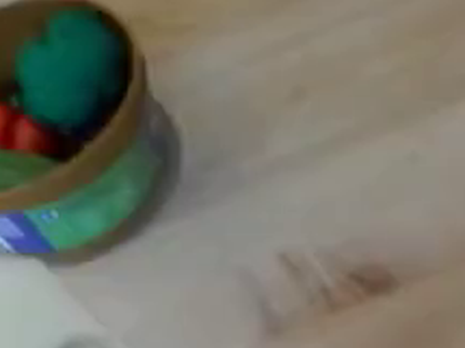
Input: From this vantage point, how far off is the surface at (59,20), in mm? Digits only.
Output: 418
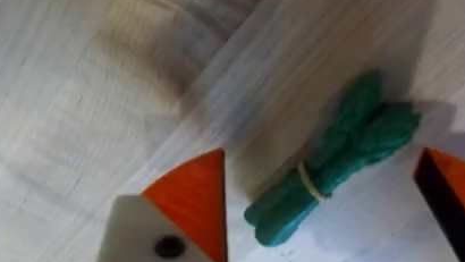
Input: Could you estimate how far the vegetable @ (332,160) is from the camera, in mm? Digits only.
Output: 183
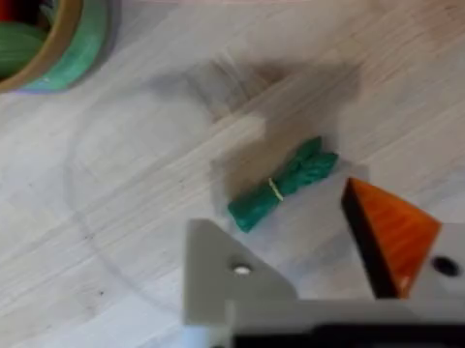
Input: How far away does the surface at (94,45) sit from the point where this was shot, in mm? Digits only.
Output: 255
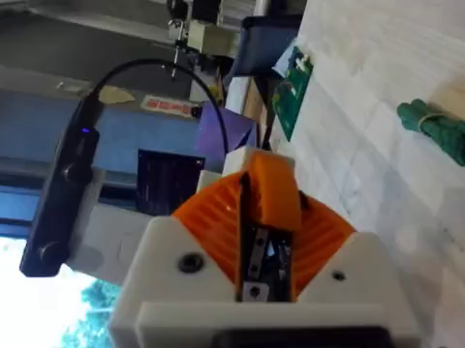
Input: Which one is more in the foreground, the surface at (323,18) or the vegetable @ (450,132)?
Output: vegetable @ (450,132)
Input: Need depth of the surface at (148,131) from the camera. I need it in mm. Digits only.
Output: 3076
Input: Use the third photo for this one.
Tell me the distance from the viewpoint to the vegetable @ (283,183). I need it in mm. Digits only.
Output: 284
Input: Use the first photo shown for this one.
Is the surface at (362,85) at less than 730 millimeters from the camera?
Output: yes
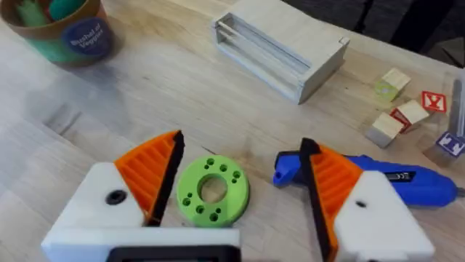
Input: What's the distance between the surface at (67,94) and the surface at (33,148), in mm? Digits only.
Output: 98
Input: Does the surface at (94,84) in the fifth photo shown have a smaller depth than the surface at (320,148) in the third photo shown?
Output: no
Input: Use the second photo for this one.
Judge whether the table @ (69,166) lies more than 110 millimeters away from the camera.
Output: yes
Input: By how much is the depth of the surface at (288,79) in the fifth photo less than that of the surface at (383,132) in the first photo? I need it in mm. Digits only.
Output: 62
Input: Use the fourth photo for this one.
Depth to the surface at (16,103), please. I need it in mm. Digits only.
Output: 2855
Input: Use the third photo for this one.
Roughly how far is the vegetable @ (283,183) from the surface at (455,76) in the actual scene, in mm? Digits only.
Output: 162
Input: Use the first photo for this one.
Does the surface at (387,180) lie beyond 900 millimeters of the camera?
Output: no
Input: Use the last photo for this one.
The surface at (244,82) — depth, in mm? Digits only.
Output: 426
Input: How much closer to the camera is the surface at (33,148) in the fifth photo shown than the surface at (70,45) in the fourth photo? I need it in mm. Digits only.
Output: 6039
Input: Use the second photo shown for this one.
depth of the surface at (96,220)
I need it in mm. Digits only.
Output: 236
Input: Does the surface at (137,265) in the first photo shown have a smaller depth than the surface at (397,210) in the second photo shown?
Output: no
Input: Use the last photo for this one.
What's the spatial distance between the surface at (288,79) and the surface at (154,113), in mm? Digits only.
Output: 211
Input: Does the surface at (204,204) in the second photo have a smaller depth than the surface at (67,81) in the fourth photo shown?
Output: yes
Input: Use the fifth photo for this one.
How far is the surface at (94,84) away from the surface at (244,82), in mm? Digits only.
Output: 247
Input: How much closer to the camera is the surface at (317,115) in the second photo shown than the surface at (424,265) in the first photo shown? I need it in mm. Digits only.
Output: 218
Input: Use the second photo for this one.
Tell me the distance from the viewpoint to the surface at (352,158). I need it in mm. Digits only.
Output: 177
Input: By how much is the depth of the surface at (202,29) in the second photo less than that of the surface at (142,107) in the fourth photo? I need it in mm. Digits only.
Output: 2914
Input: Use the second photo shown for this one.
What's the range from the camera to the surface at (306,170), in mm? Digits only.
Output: 193
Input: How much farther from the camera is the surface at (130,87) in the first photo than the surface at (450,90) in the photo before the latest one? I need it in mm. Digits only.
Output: 148
